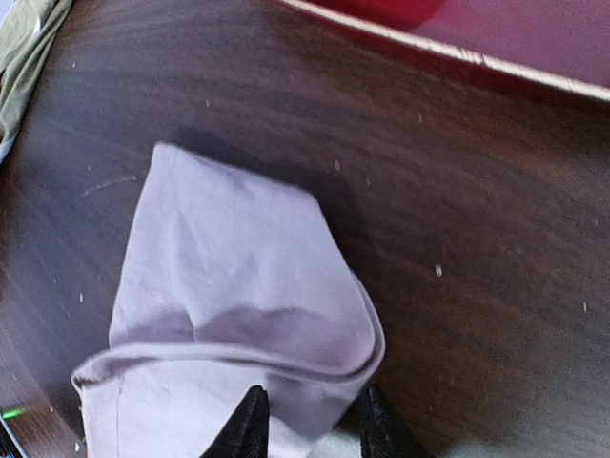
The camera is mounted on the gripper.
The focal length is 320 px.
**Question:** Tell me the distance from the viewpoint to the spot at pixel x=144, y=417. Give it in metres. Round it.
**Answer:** Its depth is about 0.10 metres.

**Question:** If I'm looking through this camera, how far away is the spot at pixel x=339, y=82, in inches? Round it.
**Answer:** Depth: 4 inches.

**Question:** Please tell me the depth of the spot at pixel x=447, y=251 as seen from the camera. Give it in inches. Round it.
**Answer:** I'd estimate 3 inches.

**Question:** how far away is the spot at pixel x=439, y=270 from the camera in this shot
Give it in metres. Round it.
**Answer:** It's roughly 0.09 metres from the lens.

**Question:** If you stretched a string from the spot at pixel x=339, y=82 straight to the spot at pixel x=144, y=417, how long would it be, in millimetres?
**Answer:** Just about 143 millimetres.

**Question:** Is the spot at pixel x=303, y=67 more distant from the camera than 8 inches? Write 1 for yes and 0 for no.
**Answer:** 0

